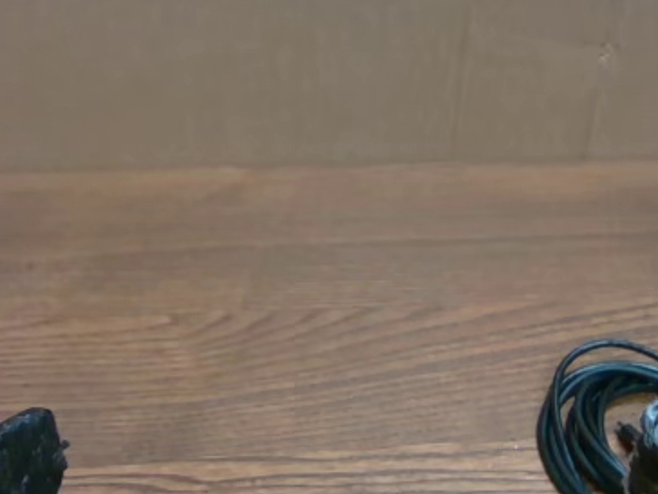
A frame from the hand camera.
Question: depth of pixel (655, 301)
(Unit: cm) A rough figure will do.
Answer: Approximately 41 cm

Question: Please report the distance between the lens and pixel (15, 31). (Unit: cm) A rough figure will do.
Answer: Approximately 55 cm

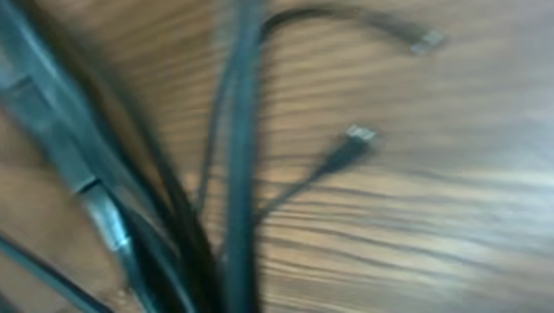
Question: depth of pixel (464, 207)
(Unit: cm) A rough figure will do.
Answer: Approximately 22 cm

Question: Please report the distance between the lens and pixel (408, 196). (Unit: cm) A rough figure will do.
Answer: Approximately 24 cm

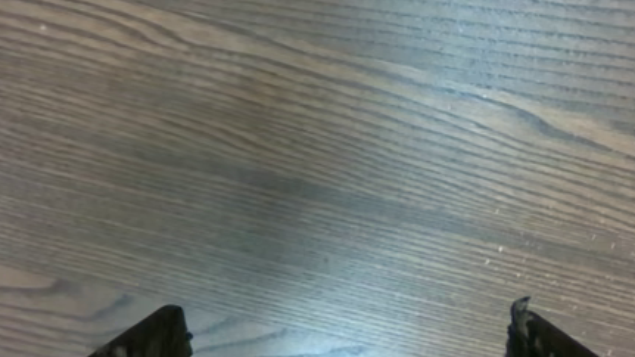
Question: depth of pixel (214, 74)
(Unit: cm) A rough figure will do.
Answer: Approximately 25 cm

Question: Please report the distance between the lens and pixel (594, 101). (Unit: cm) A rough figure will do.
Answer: Approximately 25 cm

